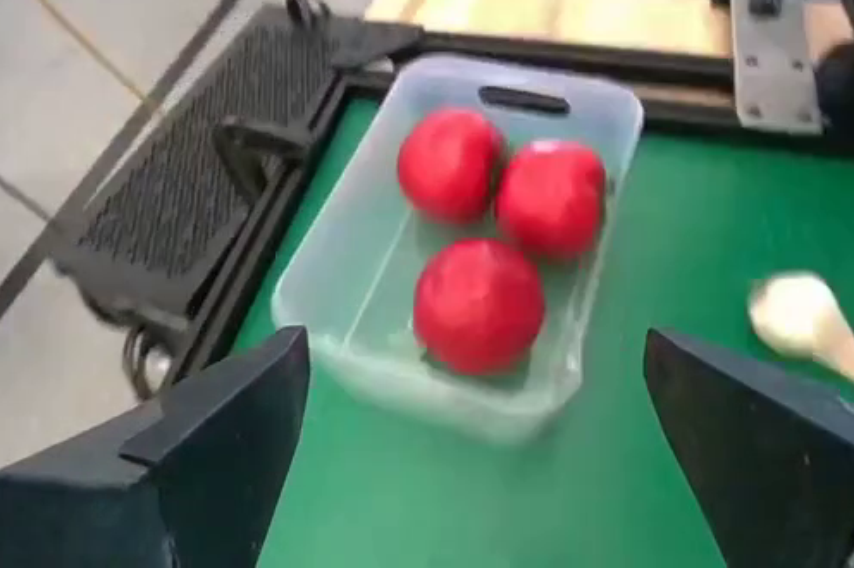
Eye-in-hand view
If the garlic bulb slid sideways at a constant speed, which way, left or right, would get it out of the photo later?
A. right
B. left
B
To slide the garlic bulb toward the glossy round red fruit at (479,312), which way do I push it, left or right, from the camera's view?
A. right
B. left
B
